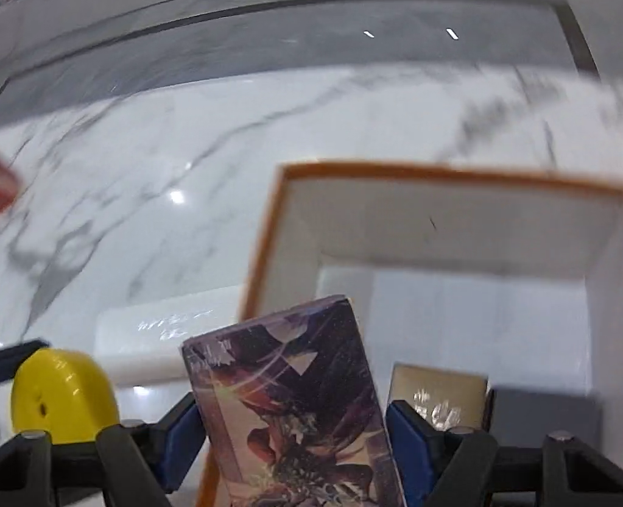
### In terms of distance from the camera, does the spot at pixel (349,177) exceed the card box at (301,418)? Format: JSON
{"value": true}

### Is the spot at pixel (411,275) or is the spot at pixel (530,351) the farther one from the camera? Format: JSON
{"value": "spot at pixel (411,275)"}

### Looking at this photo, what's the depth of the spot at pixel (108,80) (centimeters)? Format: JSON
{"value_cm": 138.0}

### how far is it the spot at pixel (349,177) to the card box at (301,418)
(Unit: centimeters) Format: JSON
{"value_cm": 16.3}

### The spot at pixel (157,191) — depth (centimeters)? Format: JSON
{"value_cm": 44.3}

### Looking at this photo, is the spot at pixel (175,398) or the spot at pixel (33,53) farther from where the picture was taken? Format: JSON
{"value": "spot at pixel (33,53)"}

